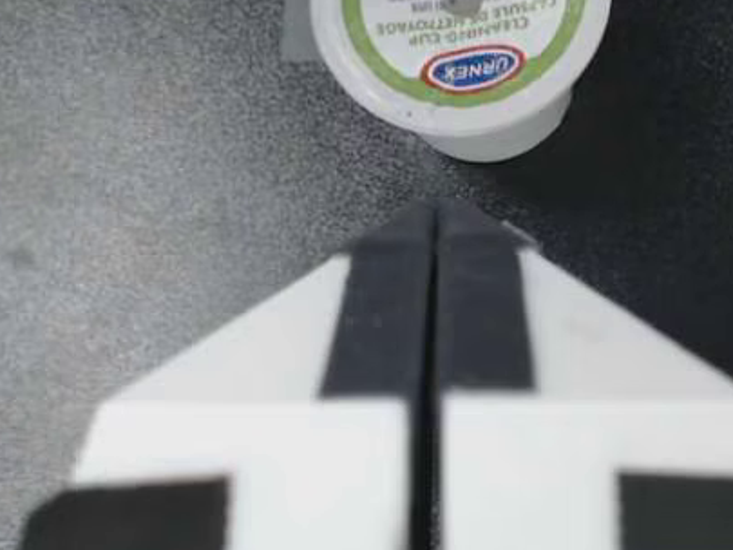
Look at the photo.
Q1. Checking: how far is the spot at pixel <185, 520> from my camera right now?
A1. It's roughly 64 mm from the lens.

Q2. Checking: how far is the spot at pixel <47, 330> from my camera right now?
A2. It's roughly 239 mm from the lens.

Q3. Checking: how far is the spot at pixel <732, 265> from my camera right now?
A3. It's roughly 215 mm from the lens.

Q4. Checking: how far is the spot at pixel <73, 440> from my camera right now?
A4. It's roughly 232 mm from the lens.

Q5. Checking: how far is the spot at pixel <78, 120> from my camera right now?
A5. It's roughly 247 mm from the lens.

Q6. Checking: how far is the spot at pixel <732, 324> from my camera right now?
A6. It's roughly 213 mm from the lens.

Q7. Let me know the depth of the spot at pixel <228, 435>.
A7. About 71 mm.

